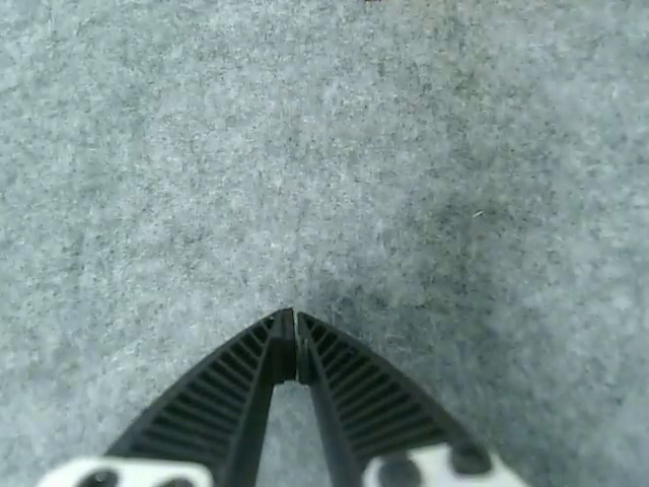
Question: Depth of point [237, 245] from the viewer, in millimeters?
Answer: 165 mm

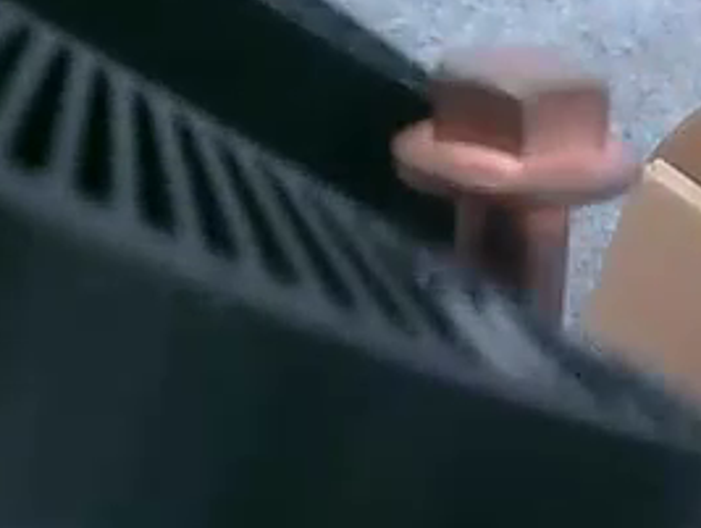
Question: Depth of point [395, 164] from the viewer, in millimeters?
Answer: 119 mm

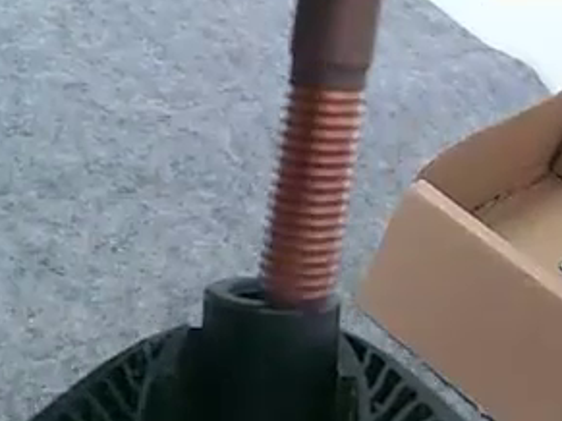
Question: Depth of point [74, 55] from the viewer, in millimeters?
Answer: 434 mm

